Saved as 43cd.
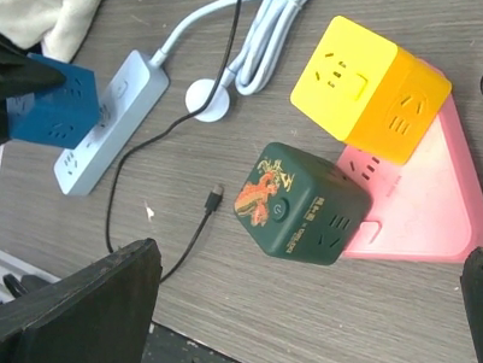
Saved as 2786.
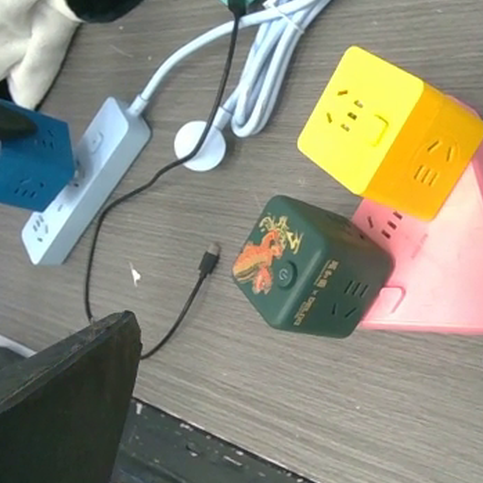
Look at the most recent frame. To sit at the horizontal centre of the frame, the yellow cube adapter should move left.
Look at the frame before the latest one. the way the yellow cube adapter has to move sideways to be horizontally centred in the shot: left.
